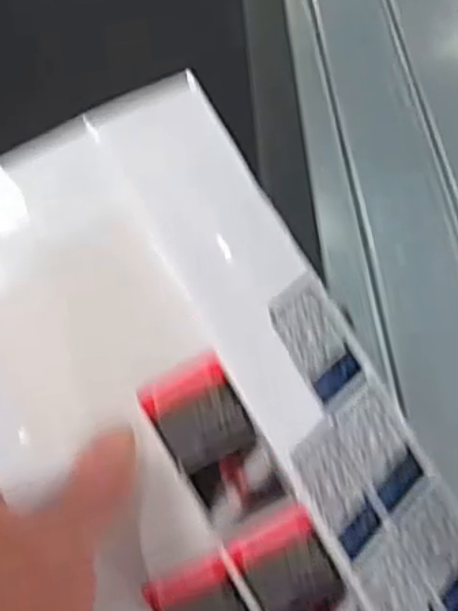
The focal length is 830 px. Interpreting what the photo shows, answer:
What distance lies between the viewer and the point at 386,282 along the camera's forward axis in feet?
2.666

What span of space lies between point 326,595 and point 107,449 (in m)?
0.101

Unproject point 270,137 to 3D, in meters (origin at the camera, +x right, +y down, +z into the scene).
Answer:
(0.041, -0.166, 0.820)

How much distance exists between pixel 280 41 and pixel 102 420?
0.675 metres

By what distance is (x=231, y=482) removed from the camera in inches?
13.04

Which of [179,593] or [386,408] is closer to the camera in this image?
[179,593]

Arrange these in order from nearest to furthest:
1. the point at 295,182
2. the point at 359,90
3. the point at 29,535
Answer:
1. the point at 29,535
2. the point at 295,182
3. the point at 359,90

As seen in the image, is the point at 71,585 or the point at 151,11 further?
the point at 151,11

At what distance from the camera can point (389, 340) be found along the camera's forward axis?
30.76 inches

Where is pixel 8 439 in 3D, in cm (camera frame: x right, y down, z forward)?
(-8.1, 4.9, 30.8)

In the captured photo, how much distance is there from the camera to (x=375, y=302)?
2.623ft

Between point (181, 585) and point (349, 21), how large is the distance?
0.891 metres

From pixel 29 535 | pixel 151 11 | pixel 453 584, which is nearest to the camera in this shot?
pixel 29 535

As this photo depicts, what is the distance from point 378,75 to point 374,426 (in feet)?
2.298

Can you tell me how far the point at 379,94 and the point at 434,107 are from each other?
62 millimetres

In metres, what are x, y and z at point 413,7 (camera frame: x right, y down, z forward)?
(0.240, -0.389, 1.088)

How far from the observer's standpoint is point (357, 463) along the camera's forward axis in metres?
0.378

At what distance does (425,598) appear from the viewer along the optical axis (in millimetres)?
384

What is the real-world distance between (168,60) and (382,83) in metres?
0.308

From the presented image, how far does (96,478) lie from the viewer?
1.038ft

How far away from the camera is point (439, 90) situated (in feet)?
3.242

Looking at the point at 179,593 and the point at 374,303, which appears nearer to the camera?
the point at 179,593

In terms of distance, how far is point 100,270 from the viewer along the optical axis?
31.4cm
